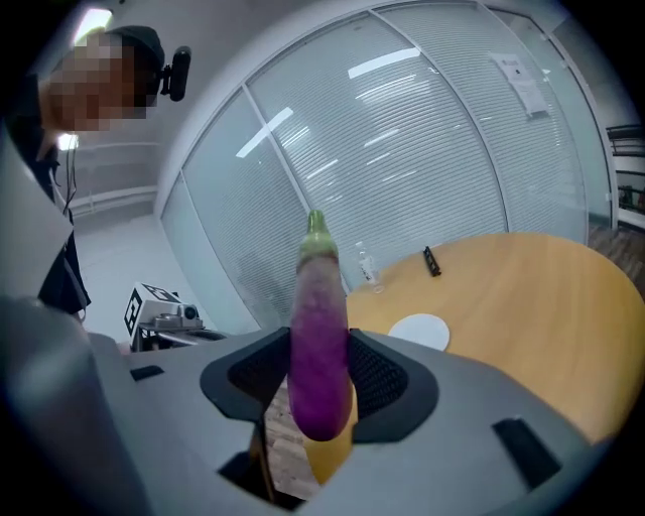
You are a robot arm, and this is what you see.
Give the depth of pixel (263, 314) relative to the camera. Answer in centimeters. It's roughly 140 centimeters from the lens.
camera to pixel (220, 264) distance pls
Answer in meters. It's roughly 1.38 meters from the lens.
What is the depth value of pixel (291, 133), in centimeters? About 78 centimeters from the camera.
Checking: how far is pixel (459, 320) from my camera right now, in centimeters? Close to 29 centimeters.
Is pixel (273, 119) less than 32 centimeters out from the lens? nope
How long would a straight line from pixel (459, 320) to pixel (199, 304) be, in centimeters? It's about 273 centimeters.
